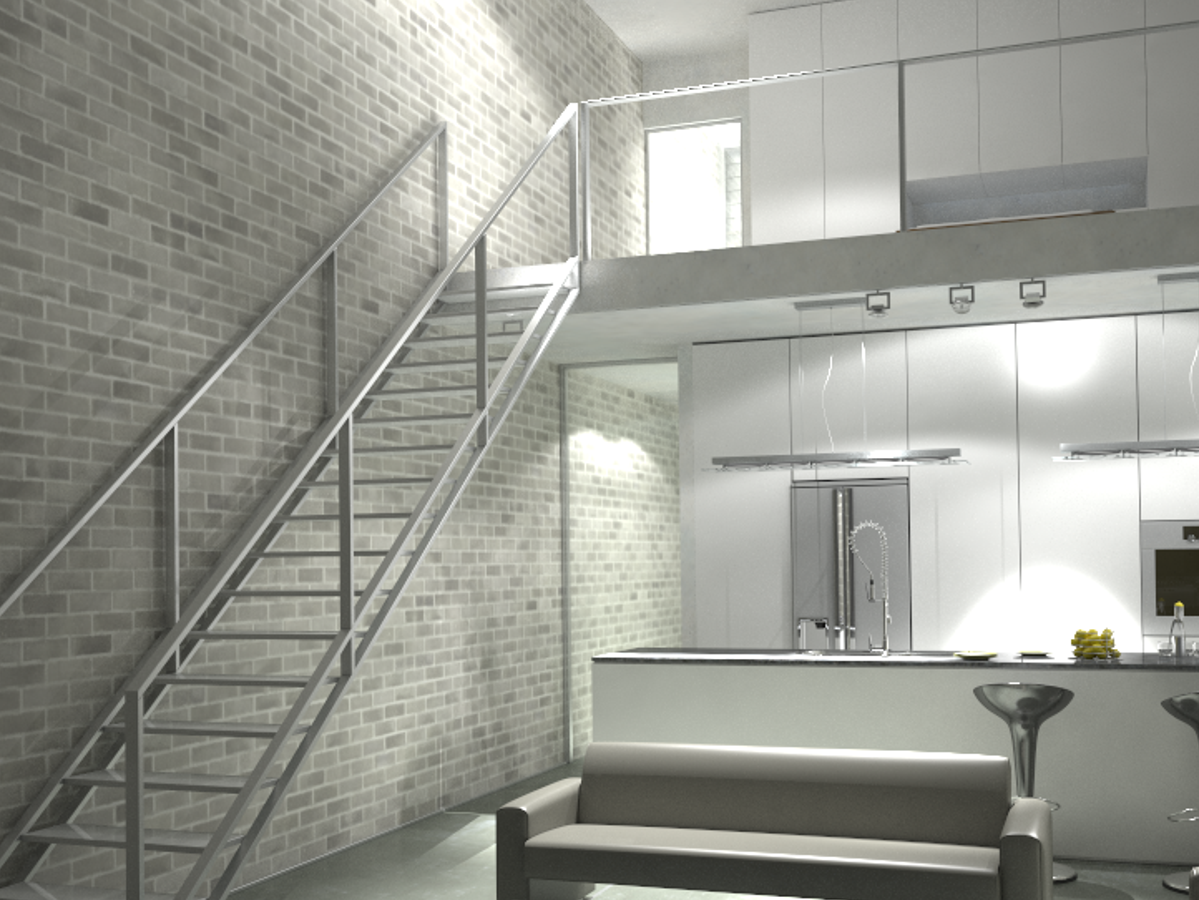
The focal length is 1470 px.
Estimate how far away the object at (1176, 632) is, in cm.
770.9
